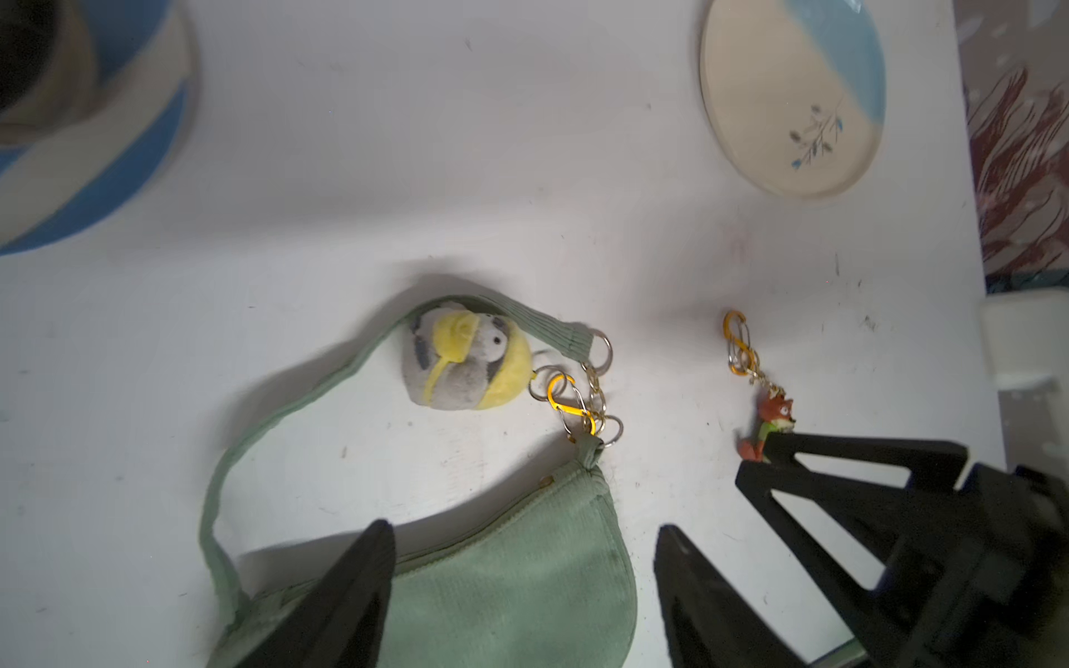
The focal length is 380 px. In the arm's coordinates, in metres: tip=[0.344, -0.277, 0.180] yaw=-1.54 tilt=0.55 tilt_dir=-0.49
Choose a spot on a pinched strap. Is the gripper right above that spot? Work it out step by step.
Pinched strap: pixel (569, 337)
Spot straight below the gripper: (456, 405)
Offset right in the image ~ 0.084 m
Offset up in the image ~ 0.042 m
Image right, in the arm's axes = (cos(yaw), sin(yaw)) = (cos(-1.54), sin(-1.54)) = (0.031, -1.000)
Image up, in the arm's axes = (-sin(yaw), cos(yaw)) = (1.000, 0.031)
Move = offset right * image right + offset up * image up = 0.084 * (0.031, -1.000) + 0.042 * (1.000, 0.031) = (0.045, -0.083) m
New position = tip + move = (0.344, -0.277) + (0.045, -0.083) = (0.389, -0.360) m
Distance to move = sqrt(0.045**2 + (-0.083)**2) = 0.094 m
Lined up (within 0.02 m)? 0.094 >= 0.02, so no
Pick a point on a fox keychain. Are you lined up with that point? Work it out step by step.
Fox keychain: pixel (744, 363)
Spot straight below the gripper: (456, 405)
Offset right in the image ~ 0.247 m
Offset up in the image ~ 0.019 m
Image right, in the arm's axes = (cos(yaw), sin(yaw)) = (cos(-1.54), sin(-1.54)) = (0.031, -1.000)
Image up, in the arm's axes = (-sin(yaw), cos(yaw)) = (1.000, 0.031)
Move = offset right * image right + offset up * image up = 0.247 * (0.031, -1.000) + 0.019 * (1.000, 0.031) = (0.027, -0.246) m
New position = tip + move = (0.344, -0.277) + (0.027, -0.246) = (0.371, -0.523) m
Distance to move = sqrt(0.027**2 + (-0.246)**2) = 0.247 m
Lined up (within 0.02 m)? 0.247 >= 0.02, so no
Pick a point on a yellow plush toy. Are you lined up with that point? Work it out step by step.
Yellow plush toy: pixel (465, 365)
Spot straight below the gripper: (456, 405)
Offset right in the image ~ 0.000 m
Offset up in the image ~ 0.031 m
Image right, in the arm's axes = (cos(yaw), sin(yaw)) = (cos(-1.54), sin(-1.54)) = (0.031, -1.000)
Image up, in the arm's axes = (-sin(yaw), cos(yaw)) = (1.000, 0.031)
Move = offset right * image right + offset up * image up = 0.000 * (0.031, -1.000) + 0.031 * (1.000, 0.031) = (0.031, 0.001) m
New position = tip + move = (0.344, -0.277) + (0.031, 0.001) = (0.375, -0.276) m
Distance to move = sqrt(0.031**2 + 0.001**2) = 0.031 m
Lined up (within 0.02 m)? 0.031 >= 0.02, so no
